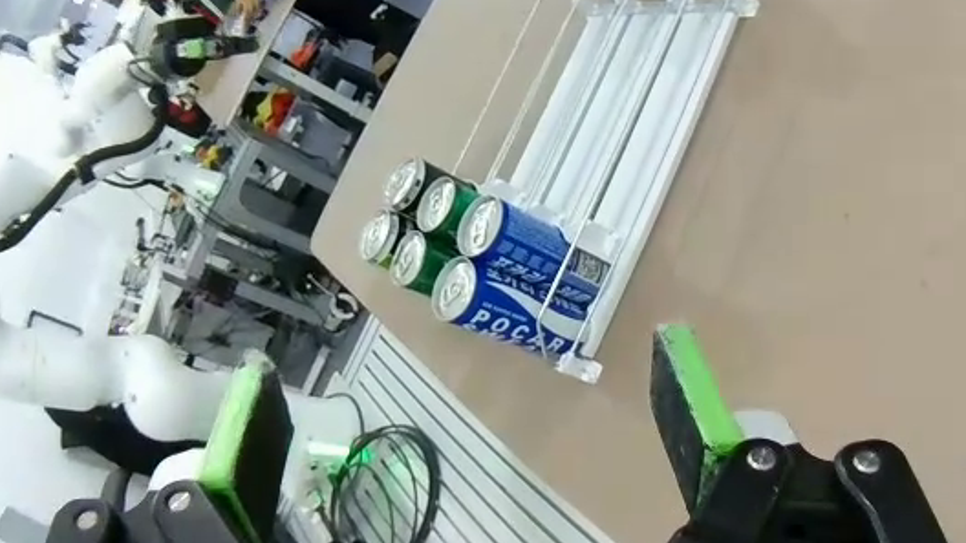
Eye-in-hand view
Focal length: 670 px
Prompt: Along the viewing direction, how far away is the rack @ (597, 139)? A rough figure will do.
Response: 67 cm

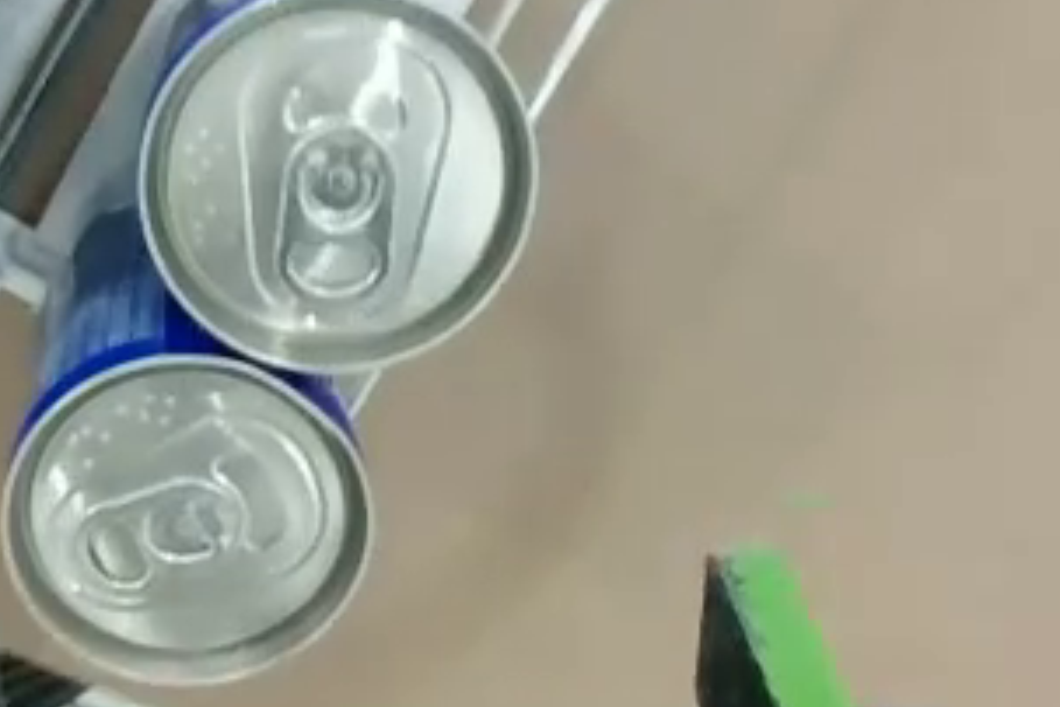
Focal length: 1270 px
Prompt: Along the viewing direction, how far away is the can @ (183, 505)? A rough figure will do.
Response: 17 cm

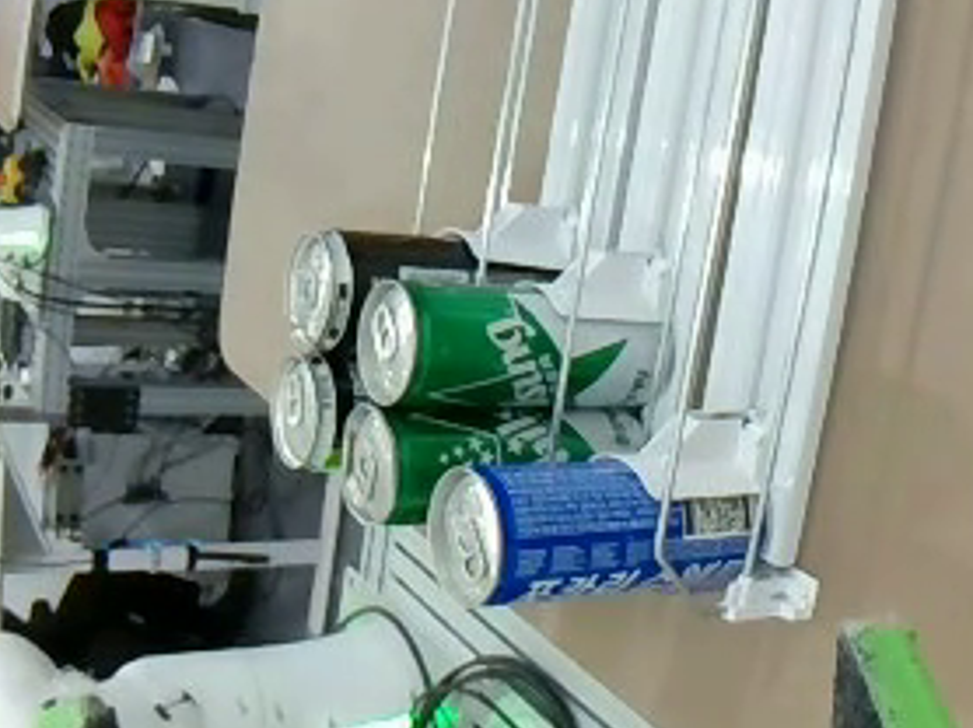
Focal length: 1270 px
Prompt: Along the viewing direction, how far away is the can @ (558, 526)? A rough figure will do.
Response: 46 cm

